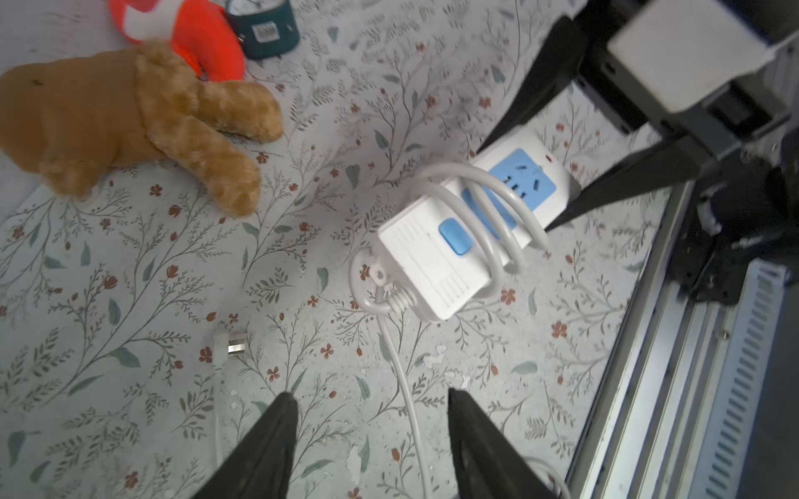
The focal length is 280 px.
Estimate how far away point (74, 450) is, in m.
0.29
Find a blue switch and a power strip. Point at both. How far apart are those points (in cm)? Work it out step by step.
Blue switch: pixel (456, 236), depth ≈ 15.8 cm
Power strip: pixel (431, 258), depth ≈ 15.4 cm
Gap across the image ≈ 1.9 cm
Depth gap = 15.8 - 15.4 = 0.4 cm
Total distance = √(gap across the image² + depth gap²) = √(1.9² + 0.4²) = 1.9 cm
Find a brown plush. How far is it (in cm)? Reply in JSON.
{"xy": [112, 109], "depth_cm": 26.8}
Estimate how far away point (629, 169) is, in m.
0.15
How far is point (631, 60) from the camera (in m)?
0.09
